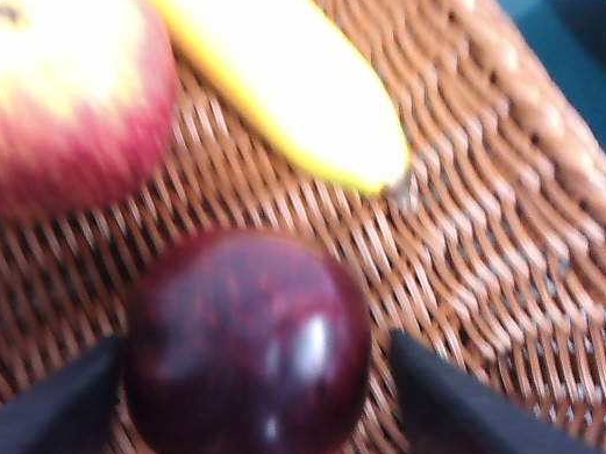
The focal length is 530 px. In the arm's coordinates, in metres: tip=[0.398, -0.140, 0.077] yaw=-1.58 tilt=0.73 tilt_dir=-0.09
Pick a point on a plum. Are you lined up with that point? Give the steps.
Plum: pixel (247, 355)
Where the gripper would land if lowered vertically: (262, 345)
Gap right in the image ≈ -0.004 m
Gap up in the image ≈ -0.005 m
Image right, in the arm's axes = (cos(yaw), sin(yaw)) = (cos(-1.58), sin(-1.58)) = (-0.009, -1.000)
Image up, in the arm's axes = (-sin(yaw), cos(yaw)) = (1.000, -0.009)
Move = gap right × image right + gap up × image up = -0.004 × (-0.009, -1.000) + (-0.005) × (1.000, -0.009) = (-0.005, 0.004) m
Goal = tip + move = (0.398, -0.140) + (-0.005, 0.004) = (0.393, -0.136) m
Length of the move = √((-0.005)² + 0.004²) = 0.006 m
Lined up (within 0.02 m)? 0.006 < 0.02, so yes
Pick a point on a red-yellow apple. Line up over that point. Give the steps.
Red-yellow apple: pixel (22, 69)
Where the gripper would land if lowered vertically: (262, 345)
Gap right in the image ≈ -0.051 m
Gap up in the image ≈ 0.052 m
Image right, in the arm's axes = (cos(yaw), sin(yaw)) = (cos(-1.58), sin(-1.58)) = (-0.009, -1.000)
Image up, in the arm's axes = (-sin(yaw), cos(yaw)) = (1.000, -0.009)
Move = gap right × image right + gap up × image up = -0.051 × (-0.009, -1.000) + 0.052 × (1.000, -0.009) = (0.052, 0.051) m
Goal = tip + move = (0.398, -0.140) + (0.052, 0.051) = (0.450, -0.089) m
Length of the move = √(0.052² + 0.051²) = 0.073 m
Lined up already (within 0.02 m)? 0.073 ≥ 0.02, so no
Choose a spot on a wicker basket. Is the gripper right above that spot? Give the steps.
Wicker basket: pixel (505, 242)
Where the gripper would land if lowered vertically: (262, 345)
Gap right in the image ≈ 0.071 m
Gap up in the image ≈ 0.032 m
Image right, in the arm's axes = (cos(yaw), sin(yaw)) = (cos(-1.58), sin(-1.58)) = (-0.009, -1.000)
Image up, in the arm's axes = (-sin(yaw), cos(yaw)) = (1.000, -0.009)
Move = gap right × image right + gap up × image up = 0.071 × (-0.009, -1.000) + 0.032 × (1.000, -0.009) = (0.031, -0.071) m
Goal = tip + move = (0.398, -0.140) + (0.031, -0.071) = (0.429, -0.211) m
Length of the move = √(0.031² + (-0.071)²) = 0.077 m
Lined up (within 0.02 m)? 0.077 ≥ 0.02, so no
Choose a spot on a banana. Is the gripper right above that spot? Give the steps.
Banana: pixel (272, 69)
Where the gripper would land if lowered vertically: (262, 345)
Gap right in the image ≈ 0.003 m
Gap up in the image ≈ 0.076 m
Image right, in the arm's axes = (cos(yaw), sin(yaw)) = (cos(-1.58), sin(-1.58)) = (-0.009, -1.000)
Image up, in the arm's axes = (-sin(yaw), cos(yaw)) = (1.000, -0.009)
Move = gap right × image right + gap up × image up = 0.003 × (-0.009, -1.000) + 0.076 × (1.000, -0.009) = (0.076, -0.004) m
Goal = tip + move = (0.398, -0.140) + (0.076, -0.004) = (0.474, -0.144) m
Length of the move = √(0.076² + (-0.004)²) = 0.076 m
Lined up (within 0.02 m)? 0.076 ≥ 0.02, so no
